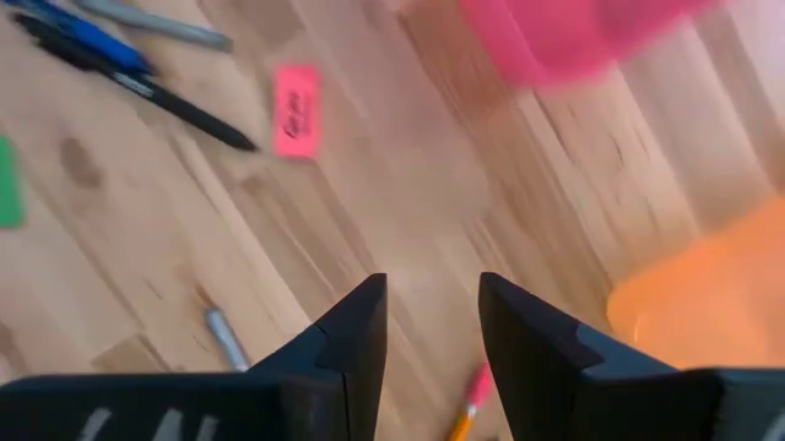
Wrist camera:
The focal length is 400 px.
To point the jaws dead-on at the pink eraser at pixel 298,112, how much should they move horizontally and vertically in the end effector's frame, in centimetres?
You'd move 6.7 cm left and 3.5 cm up.
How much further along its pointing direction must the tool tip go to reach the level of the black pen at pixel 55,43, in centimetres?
Approximately 13.7 cm.
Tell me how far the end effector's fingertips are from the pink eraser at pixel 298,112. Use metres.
roughly 0.150 m
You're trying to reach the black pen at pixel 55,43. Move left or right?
Left, as far as I can tell.
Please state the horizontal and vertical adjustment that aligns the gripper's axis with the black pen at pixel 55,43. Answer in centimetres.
Move the gripper 19.7 cm left and 7.1 cm up.
